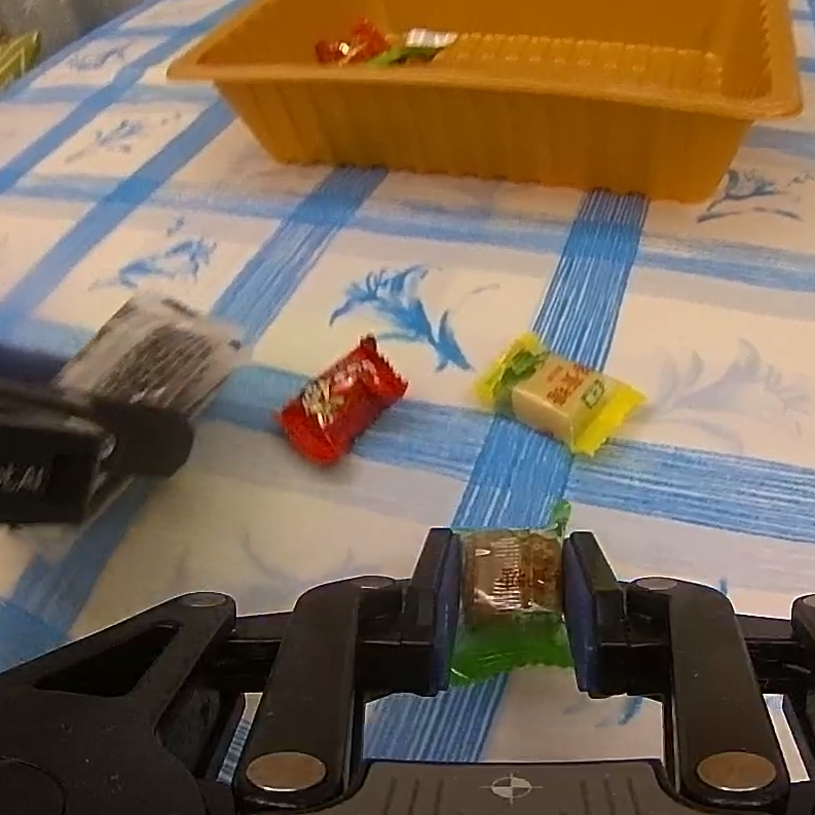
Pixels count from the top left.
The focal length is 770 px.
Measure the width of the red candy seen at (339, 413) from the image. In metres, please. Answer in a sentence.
A grasp on the red candy seen at (339, 413) requires a jaw opening of about 0.022m.

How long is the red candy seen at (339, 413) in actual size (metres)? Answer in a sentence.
Along its longest axis, the red candy seen at (339, 413) measures 0.038m.

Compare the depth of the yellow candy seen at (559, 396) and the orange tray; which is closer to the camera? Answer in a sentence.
Of the orange tray and the yellow candy seen at (559, 396), the one nearer the lens is the yellow candy.

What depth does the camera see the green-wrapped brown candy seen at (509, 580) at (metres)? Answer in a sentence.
The distance between the lens and the green-wrapped brown candy seen at (509, 580) is 0.130m.

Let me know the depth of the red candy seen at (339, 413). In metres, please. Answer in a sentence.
The camera is separated from the red candy seen at (339, 413) by 0.218m.

